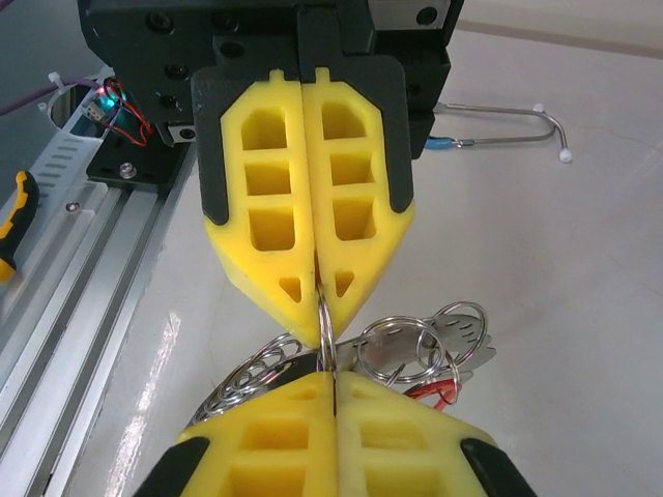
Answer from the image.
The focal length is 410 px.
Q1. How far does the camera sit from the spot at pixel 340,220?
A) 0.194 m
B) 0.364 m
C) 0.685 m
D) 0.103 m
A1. D

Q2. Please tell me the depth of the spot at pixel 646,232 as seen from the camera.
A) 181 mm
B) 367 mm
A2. B

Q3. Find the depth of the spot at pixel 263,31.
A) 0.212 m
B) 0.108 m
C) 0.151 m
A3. B

